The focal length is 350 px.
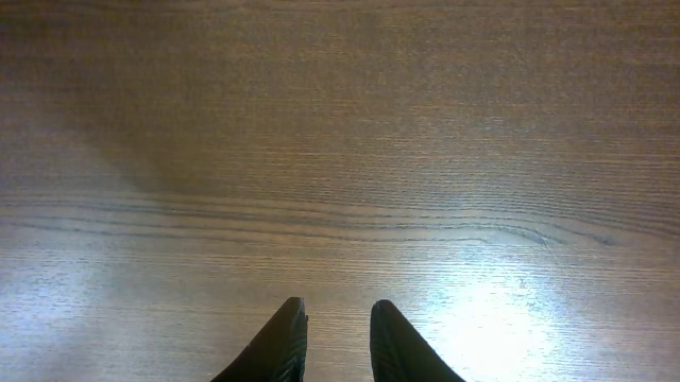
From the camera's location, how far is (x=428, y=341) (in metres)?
0.299

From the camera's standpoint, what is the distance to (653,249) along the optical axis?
0.273m

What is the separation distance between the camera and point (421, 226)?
0.902 feet

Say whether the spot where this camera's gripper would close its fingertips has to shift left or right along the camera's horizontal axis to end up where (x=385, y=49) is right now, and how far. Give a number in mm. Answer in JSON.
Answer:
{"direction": "right", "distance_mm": 35}

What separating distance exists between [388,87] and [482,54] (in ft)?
0.231

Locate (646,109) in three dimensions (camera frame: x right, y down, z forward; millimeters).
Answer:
(226, -58, 249)

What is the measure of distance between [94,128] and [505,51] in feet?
1.034

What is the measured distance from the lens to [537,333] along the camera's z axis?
0.293 m

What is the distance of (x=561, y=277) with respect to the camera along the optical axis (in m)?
0.281

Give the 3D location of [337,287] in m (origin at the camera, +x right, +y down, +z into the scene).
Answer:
(0.000, 0.082, 0.290)

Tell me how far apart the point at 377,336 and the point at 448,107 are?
0.209 m

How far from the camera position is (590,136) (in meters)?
0.255

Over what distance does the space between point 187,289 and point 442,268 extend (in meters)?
0.217

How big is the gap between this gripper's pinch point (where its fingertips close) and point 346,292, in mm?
203

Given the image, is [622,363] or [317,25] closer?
[317,25]

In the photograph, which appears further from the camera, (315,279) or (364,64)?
(315,279)

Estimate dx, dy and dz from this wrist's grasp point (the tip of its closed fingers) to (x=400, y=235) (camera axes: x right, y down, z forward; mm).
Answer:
(51, 2, 182)

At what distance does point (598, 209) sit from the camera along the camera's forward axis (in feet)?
0.877

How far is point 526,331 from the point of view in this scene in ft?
0.962

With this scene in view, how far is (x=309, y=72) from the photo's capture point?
25.2 cm

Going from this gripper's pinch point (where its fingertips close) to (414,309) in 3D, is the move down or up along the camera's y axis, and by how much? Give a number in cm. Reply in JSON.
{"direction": "down", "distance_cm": 6.7}

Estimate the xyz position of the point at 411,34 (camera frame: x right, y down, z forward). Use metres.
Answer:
(0.053, -0.110, 0.244)

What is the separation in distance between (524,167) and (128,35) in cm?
31.2

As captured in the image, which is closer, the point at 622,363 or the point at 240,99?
the point at 240,99

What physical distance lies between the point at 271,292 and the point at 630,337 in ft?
1.012
